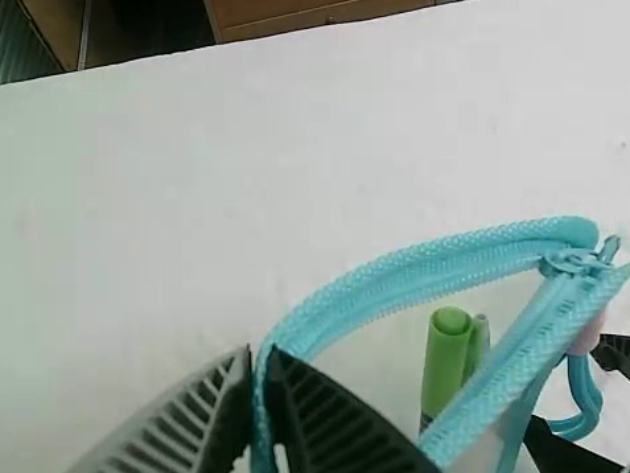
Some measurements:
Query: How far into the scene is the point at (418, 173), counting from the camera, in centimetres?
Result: Around 38.2 centimetres.
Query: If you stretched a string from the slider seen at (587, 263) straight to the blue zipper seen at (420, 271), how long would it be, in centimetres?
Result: Just about 4.3 centimetres.
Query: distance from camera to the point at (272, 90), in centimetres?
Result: Roughly 42.8 centimetres.
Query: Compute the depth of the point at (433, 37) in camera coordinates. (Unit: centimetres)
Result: 43.9 centimetres, roughly.
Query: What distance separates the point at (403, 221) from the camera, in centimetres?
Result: Roughly 36.5 centimetres from the viewpoint.
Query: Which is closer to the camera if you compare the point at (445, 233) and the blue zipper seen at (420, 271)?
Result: That's the blue zipper seen at (420, 271).
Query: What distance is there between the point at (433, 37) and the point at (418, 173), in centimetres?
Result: ~12.1 centimetres
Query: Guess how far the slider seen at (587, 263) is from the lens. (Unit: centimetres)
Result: It's 14.9 centimetres away.
